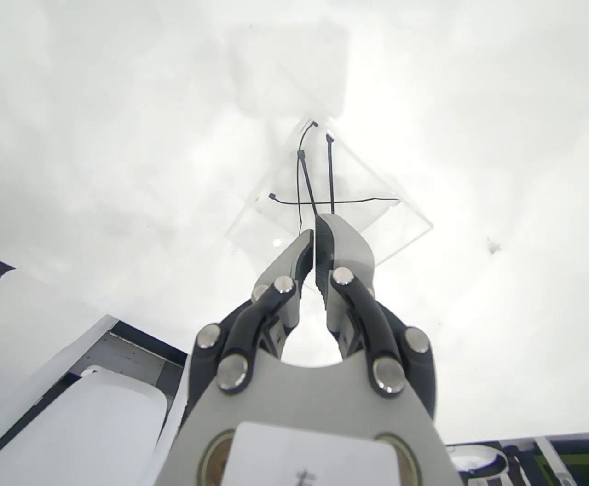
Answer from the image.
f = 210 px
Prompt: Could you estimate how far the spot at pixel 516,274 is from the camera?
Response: 179 millimetres

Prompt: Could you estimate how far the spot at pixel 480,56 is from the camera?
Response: 107 millimetres

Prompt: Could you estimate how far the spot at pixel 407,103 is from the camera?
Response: 121 millimetres

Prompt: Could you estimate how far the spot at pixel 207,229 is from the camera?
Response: 185 millimetres

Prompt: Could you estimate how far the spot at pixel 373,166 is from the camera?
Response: 142 millimetres

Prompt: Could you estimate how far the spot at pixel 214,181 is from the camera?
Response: 159 millimetres

